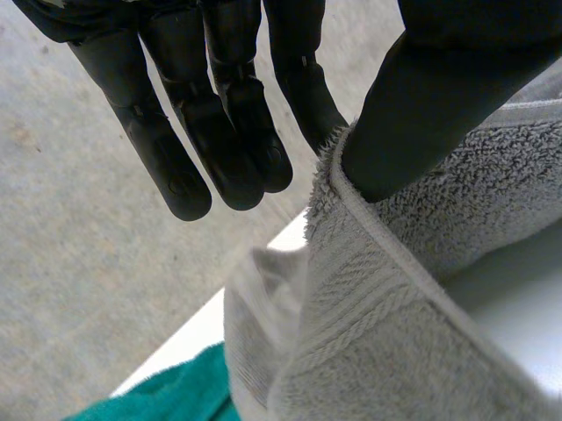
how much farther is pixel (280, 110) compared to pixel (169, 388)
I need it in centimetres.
About 33.7 centimeters
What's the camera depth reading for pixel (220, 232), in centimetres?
About 64.6 centimeters
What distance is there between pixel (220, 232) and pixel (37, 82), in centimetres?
About 38.2 centimeters
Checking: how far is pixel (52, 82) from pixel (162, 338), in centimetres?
About 46.6 centimeters
